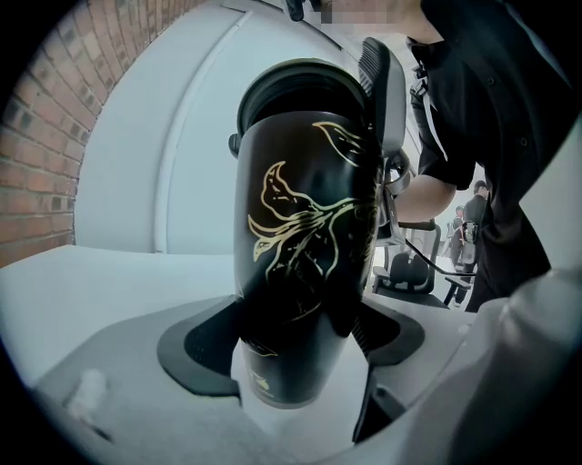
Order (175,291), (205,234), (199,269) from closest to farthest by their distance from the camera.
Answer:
(175,291)
(199,269)
(205,234)

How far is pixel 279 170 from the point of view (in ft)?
0.215

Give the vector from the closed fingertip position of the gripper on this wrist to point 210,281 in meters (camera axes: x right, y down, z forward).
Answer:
(-0.200, 0.071, 0.173)

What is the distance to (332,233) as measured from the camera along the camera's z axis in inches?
2.66

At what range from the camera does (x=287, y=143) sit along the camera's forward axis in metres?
0.063

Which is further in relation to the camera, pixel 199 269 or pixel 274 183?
pixel 199 269

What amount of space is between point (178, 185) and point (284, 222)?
505mm

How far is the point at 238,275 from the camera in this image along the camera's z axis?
84 millimetres

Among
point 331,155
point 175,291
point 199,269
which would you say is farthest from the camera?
point 199,269

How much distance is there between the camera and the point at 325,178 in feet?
0.211

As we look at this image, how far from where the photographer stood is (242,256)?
0.079m

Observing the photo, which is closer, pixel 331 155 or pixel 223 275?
pixel 331 155

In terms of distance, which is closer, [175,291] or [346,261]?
[346,261]

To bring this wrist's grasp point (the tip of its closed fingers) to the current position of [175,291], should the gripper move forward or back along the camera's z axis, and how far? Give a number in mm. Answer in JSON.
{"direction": "forward", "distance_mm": 95}

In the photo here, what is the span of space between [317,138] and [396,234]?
0.108m

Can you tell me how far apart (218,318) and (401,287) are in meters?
1.133

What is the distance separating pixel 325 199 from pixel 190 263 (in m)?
0.415

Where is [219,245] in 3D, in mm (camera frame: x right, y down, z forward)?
(-266, 60, 465)

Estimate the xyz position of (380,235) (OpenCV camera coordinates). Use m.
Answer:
(0.081, 0.006, 0.115)

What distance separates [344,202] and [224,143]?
54.8 cm

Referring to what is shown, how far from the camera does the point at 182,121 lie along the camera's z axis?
0.326m

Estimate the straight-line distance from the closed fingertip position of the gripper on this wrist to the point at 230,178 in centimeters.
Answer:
48.6

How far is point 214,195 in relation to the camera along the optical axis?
1.442ft

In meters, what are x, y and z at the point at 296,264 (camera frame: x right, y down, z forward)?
(0.002, 0.018, 0.068)

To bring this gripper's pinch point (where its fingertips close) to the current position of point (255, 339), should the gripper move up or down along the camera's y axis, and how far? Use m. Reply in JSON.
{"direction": "down", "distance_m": 0.026}

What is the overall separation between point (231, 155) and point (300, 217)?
0.522 m

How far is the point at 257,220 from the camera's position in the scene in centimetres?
7.1
